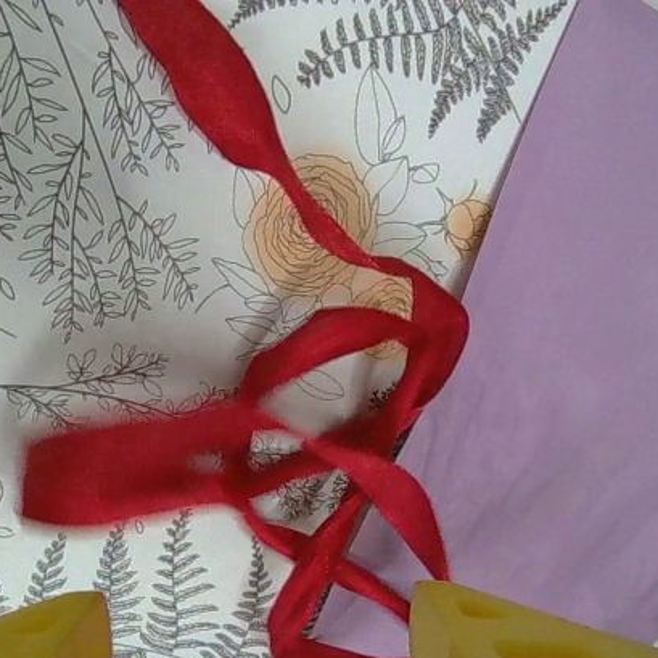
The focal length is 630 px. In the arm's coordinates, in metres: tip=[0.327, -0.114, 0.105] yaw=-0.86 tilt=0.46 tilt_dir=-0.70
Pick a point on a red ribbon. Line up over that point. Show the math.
Red ribbon: pixel (100, 475)
Spot straight below the gripper: (104, 407)
Gap right in the image: about -0.004 m
Gap up in the image: about -0.016 m
Image right, in the arm's axes = (cos(yaw), sin(yaw)) = (cos(-0.86), sin(-0.86)) = (0.652, -0.758)
Image up, in the arm's axes = (-sin(yaw), cos(yaw)) = (0.758, 0.652)
Move = gap right * image right + gap up * image up = -0.004 * (0.652, -0.758) + (-0.016) * (0.758, 0.652) = (-0.015, -0.007) m
Target = tip + move = (0.327, -0.114) + (-0.015, -0.007) = (0.312, -0.121) m
Length of the move = sqrt((-0.015)^2 + (-0.007)^2) = 0.017 m
Lined up to begin with (within 0.02 m)? 0.017 < 0.02, so yes
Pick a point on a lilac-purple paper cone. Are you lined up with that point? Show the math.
Lilac-purple paper cone: pixel (583, 449)
Spot straight below the gripper: (104, 407)
Gap right in the image: about 0.188 m
Gap up in the image: about -0.054 m
Image right, in the arm's axes = (cos(yaw), sin(yaw)) = (cos(-0.86), sin(-0.86)) = (0.652, -0.758)
Image up, in the arm's axes = (-sin(yaw), cos(yaw)) = (0.758, 0.652)
Move = gap right * image right + gap up * image up = 0.188 * (0.652, -0.758) + (-0.054) * (0.758, 0.652) = (0.082, -0.178) m
Target = tip + move = (0.327, -0.114) + (0.082, -0.178) = (0.409, -0.292) m
Length of the move = sqrt(0.082^2 + (-0.178)^2) = 0.196 m
Lined up (within 0.02 m)? 0.196 >= 0.02, so no
